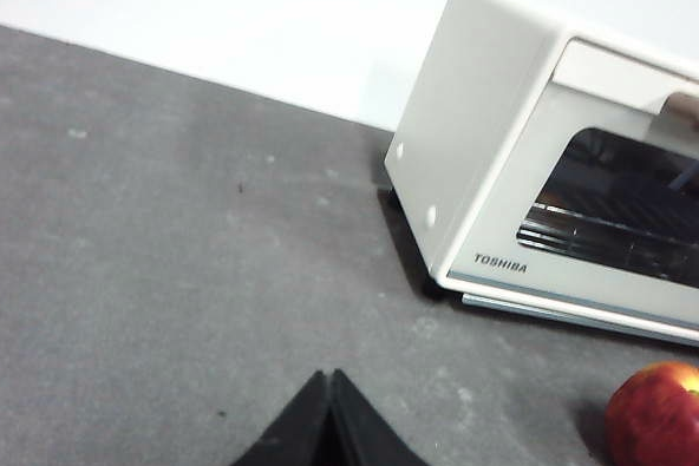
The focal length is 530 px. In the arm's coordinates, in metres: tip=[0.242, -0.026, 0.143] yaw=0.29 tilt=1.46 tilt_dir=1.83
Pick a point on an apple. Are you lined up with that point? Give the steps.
Apple: pixel (659, 430)
Going straight down, the gripper lands: below the image
Offset right in the image ≈ 0.202 m
Offset up in the image ≈ 0.115 m
Image right, in the arm's axes = (cos(yaw), sin(yaw)) = (cos(0.29), sin(0.29)) = (0.958, 0.286)
Image up, in the arm's axes = (-sin(yaw), cos(yaw)) = (-0.286, 0.958)
Move = offset right × image right + offset up × image up = 0.202 × (0.958, 0.286) + 0.115 × (-0.286, 0.958) = (0.161, 0.168) m
Goal = tip + move = (0.242, -0.026) + (0.161, 0.168) = (0.403, 0.142) m
Distance to move = √(0.161² + 0.168²) = 0.233 m
Lined up (within 0.02 m)? 0.233 ≥ 0.02, so no
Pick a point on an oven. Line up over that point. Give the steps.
Oven: pixel (556, 159)
Going straight down, the gripper lands: below the image
Offset right in the image ≈ 0.138 m
Offset up in the image ≈ 0.226 m
Image right, in the arm's axes = (cos(yaw), sin(yaw)) = (cos(0.29), sin(0.29)) = (0.958, 0.286)
Image up, in the arm's axes = (-sin(yaw), cos(yaw)) = (-0.286, 0.958)
Move = offset right × image right + offset up × image up = 0.138 × (0.958, 0.286) + 0.226 × (-0.286, 0.958) = (0.068, 0.256) m
Goal = tip + move = (0.242, -0.026) + (0.068, 0.256) = (0.310, 0.230) m
Distance to move = √(0.068² + 0.256²) = 0.265 m
Already lined up (within 0.02 m)? 0.265 ≥ 0.02, so no
